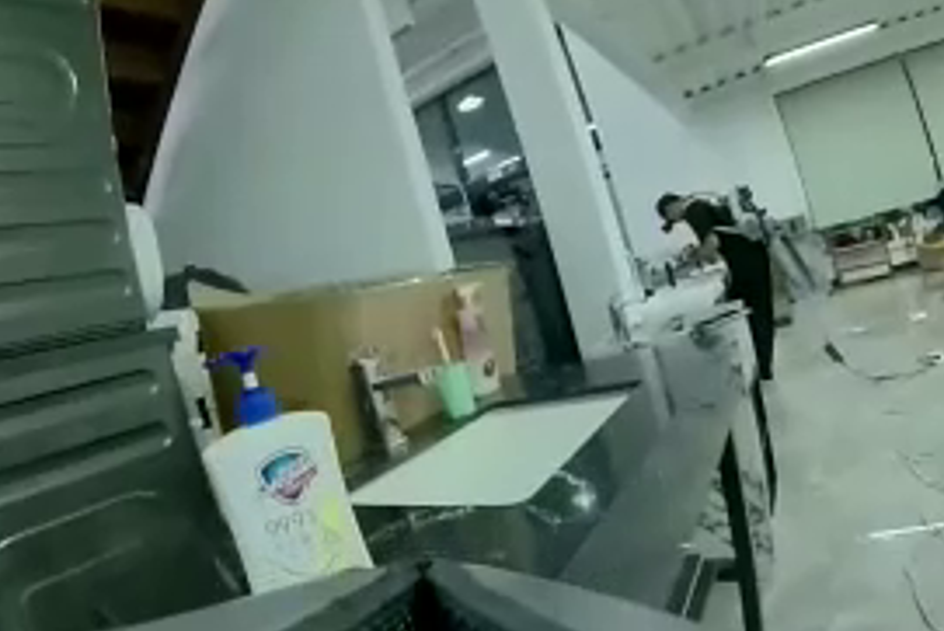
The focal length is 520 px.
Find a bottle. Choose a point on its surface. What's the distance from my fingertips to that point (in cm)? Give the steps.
Where the fingertips would meet: pixel (391, 552), depth ≈ 10.7 cm
Bottle: pixel (290, 500), depth ≈ 34.0 cm
Forward = object depth - fingertip depth = 34.0 - 10.7 = 23.3 cm
Right of the fingertips ≈ -8.4 cm
Down from the fingertips ≈ 8.0 cm
Total distance = sqrt(forward^2 + right^2 + down^2) = sqrt(23.3^2 + (-8.4)^2 + 8.0^2) = 26.0 cm
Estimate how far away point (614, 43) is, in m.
3.948
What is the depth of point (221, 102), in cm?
192.0
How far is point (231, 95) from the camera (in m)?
1.881
